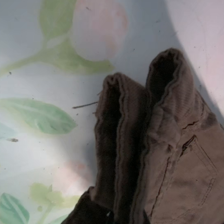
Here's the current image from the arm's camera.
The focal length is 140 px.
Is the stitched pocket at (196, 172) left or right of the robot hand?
Right.
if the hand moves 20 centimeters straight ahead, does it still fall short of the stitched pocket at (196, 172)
Nope.
